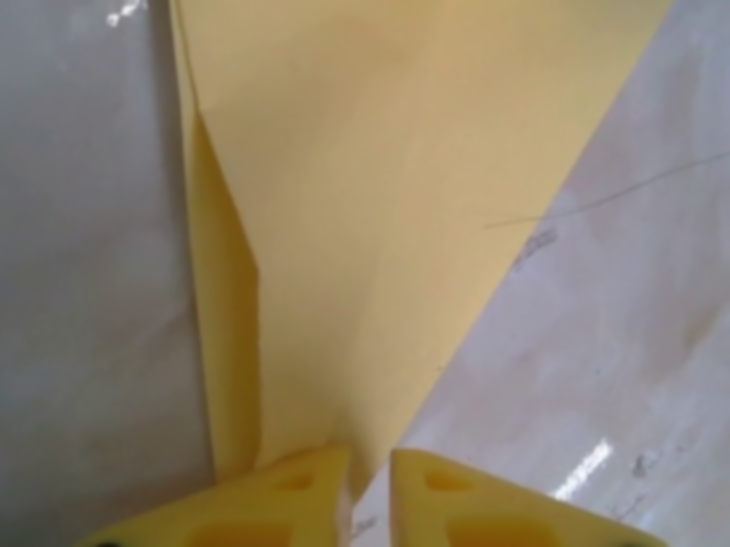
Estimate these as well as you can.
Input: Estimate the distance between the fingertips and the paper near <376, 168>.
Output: approximately 4.4 centimetres
